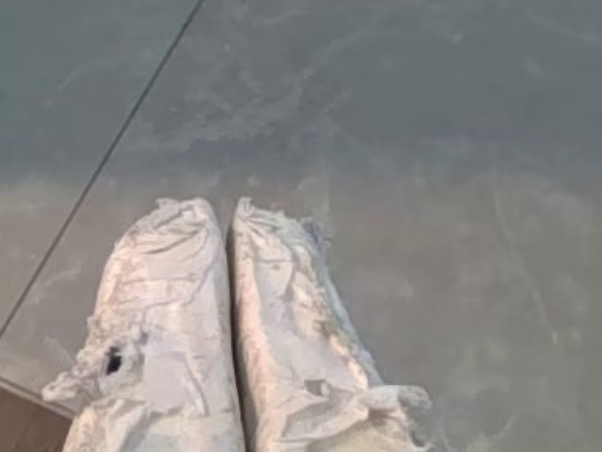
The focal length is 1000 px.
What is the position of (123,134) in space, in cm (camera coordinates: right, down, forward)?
(-15.7, -7.9, 85.8)

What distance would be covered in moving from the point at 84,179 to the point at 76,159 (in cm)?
2.1

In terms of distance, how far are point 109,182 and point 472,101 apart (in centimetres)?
31.5

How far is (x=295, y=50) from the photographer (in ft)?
2.99

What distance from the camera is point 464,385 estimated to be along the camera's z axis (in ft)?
2.50

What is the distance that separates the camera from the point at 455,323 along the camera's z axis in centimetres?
78.8

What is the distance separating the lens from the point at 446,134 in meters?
0.88

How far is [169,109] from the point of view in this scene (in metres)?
0.87

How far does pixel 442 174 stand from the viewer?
85.5 cm

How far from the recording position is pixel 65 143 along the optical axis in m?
0.85

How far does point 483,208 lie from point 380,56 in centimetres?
17.2

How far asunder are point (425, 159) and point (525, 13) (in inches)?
7.19

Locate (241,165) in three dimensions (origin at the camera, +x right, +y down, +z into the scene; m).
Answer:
(-0.055, -0.050, 0.848)

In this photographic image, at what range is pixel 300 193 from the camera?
2.749 ft

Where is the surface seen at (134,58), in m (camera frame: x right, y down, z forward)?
(-0.154, -0.150, 0.899)

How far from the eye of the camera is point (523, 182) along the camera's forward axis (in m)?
0.85
